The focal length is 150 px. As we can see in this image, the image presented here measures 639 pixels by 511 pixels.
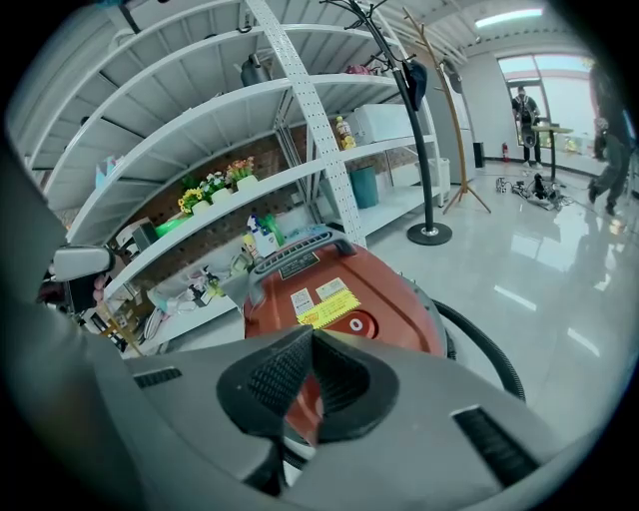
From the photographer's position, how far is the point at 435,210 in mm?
1080

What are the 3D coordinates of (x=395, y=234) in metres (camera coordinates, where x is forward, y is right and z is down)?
(1.010, 0.572, -0.143)

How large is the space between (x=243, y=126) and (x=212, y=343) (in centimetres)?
129.1

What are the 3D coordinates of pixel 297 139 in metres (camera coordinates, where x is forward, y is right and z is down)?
(1.085, -0.166, -0.966)

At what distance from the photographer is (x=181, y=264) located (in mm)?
1073

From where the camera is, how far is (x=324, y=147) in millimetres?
605

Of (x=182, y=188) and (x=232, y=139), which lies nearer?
(x=182, y=188)

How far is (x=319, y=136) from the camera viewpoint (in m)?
0.58

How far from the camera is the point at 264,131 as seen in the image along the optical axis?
0.91 meters

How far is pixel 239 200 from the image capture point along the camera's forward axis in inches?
22.15

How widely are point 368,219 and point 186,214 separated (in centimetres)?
109.7

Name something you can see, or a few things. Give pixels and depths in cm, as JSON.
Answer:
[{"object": "black carry handle", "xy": [295, 250], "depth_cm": 18.0}, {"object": "yellow label", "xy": [328, 311], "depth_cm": 14.2}]

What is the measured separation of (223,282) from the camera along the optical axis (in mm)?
360

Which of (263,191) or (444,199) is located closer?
(263,191)

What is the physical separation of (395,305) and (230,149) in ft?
4.35

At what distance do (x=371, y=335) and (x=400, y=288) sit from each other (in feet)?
0.20

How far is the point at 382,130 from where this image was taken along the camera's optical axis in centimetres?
74.2
